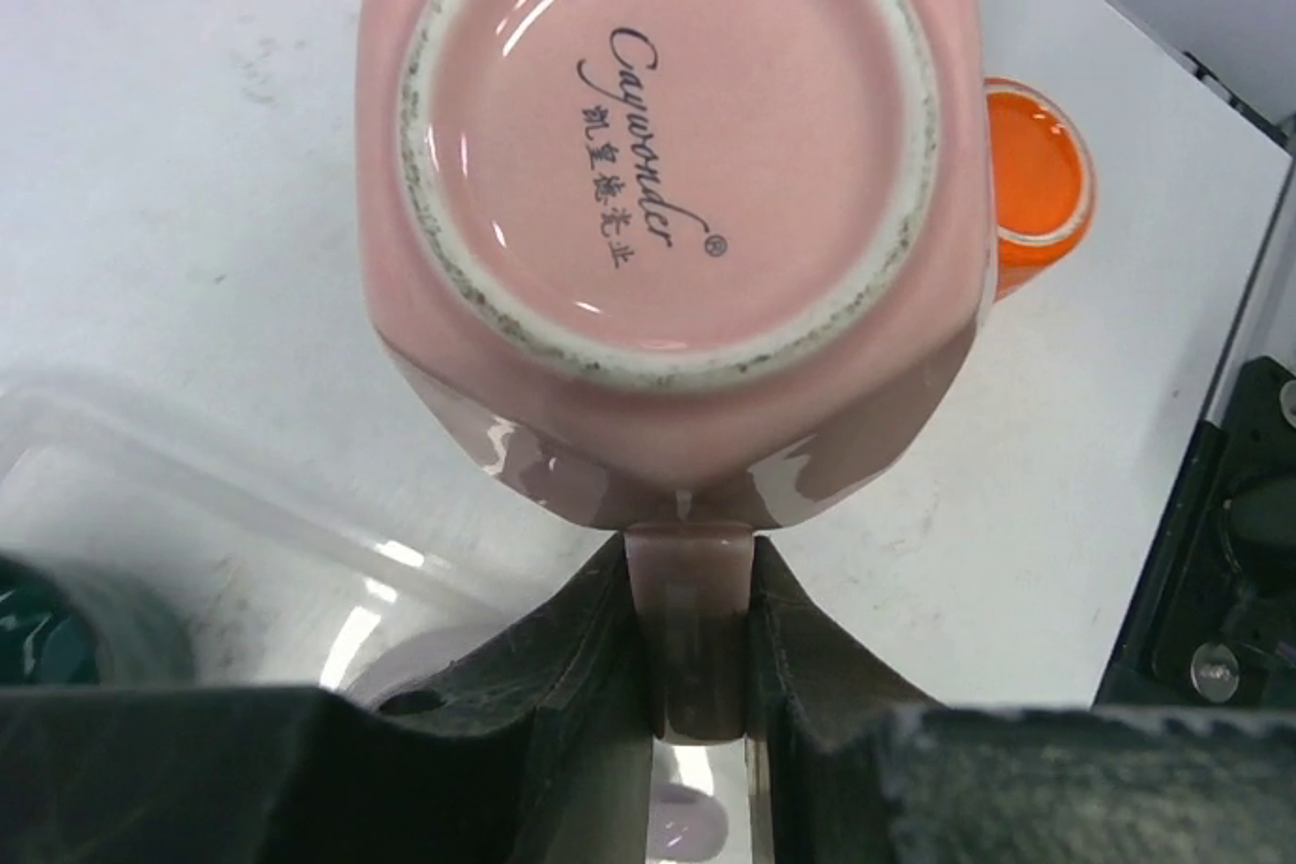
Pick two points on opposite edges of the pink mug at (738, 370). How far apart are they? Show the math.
True size ≈ 5.8 cm
Opposite edges: (402, 370), (957, 370)
Apparent size = 957 − 402 = 555 px
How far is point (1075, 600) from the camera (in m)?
0.398
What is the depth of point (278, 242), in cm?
31.8
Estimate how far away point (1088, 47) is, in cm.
46.2
